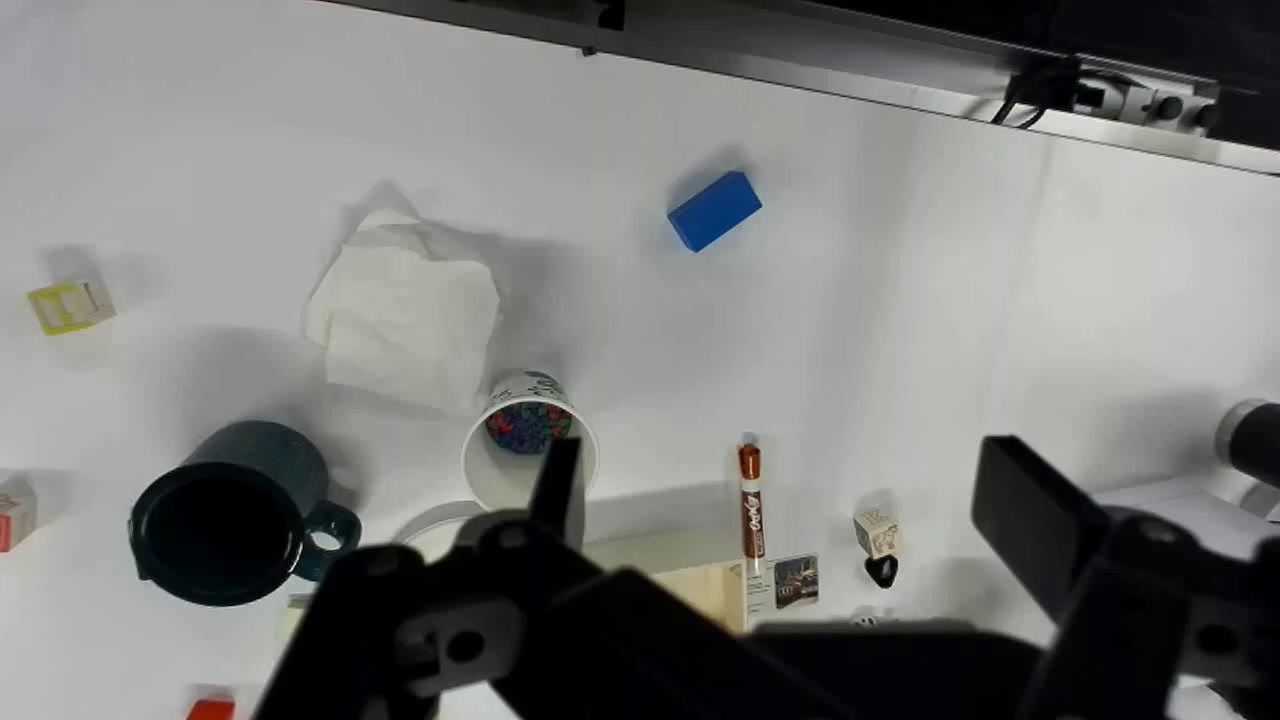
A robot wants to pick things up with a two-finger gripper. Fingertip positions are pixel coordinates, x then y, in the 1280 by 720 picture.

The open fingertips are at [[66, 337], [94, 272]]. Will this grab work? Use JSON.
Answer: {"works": true}

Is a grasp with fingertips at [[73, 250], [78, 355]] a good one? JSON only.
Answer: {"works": true}

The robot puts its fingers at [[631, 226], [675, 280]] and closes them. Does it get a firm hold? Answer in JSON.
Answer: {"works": false, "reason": "misses"}

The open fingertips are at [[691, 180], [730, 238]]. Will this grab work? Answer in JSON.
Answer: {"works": true}

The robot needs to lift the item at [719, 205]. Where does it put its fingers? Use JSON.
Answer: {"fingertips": [[693, 179], [728, 240]]}

